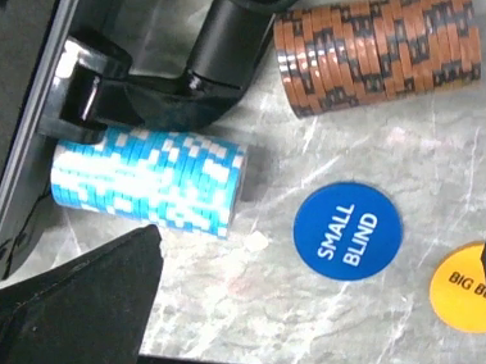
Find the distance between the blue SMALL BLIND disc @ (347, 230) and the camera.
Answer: 0.247 m
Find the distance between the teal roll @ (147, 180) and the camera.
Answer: 0.215 m
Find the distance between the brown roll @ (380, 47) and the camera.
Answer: 0.180 m
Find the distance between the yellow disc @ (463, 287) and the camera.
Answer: 0.248 m
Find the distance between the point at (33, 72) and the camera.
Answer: 0.192 m
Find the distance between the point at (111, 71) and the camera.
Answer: 0.192 m
